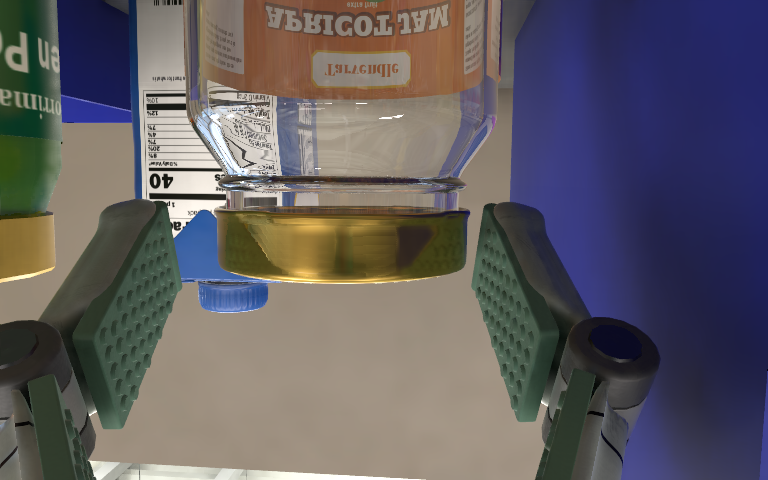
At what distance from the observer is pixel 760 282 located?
8.0cm

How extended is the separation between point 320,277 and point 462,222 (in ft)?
0.118

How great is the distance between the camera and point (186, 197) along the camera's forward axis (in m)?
0.208

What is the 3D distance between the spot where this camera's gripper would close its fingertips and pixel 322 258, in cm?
1.9

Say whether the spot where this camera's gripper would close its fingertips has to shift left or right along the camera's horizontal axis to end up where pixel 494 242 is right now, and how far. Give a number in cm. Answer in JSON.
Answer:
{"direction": "right", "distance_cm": 3.7}

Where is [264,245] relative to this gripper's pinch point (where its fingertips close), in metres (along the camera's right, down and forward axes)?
(-0.011, -0.005, -0.016)

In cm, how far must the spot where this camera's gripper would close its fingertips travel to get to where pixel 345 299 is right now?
45.1

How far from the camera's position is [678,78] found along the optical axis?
11.0 centimetres

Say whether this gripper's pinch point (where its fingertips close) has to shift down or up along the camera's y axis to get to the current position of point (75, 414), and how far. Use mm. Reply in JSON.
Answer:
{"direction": "down", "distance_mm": 23}

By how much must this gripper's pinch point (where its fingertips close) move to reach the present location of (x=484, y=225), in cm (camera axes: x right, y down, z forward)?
(3.6, -0.9, 0.3)

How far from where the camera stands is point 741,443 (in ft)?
0.278

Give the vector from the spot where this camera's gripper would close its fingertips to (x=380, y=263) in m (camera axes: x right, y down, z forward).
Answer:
(0.012, -0.001, -0.018)

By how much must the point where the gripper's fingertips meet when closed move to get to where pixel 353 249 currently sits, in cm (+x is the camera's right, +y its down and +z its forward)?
(0.7, -0.4, -1.9)

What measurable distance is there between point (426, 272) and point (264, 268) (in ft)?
0.108

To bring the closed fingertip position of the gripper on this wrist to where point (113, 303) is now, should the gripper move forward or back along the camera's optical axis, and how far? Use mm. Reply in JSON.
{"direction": "back", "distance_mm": 30}

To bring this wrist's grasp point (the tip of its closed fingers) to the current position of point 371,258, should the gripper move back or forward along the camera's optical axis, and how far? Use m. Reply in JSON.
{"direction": "back", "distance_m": 0.018}

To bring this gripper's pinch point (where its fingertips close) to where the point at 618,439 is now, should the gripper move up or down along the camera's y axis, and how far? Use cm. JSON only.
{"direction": "down", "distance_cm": 2.5}

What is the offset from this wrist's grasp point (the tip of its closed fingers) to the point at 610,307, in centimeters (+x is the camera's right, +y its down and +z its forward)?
(7.0, 1.1, 1.5)

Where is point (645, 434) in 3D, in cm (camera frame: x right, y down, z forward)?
(5.4, 4.0, 12.3)
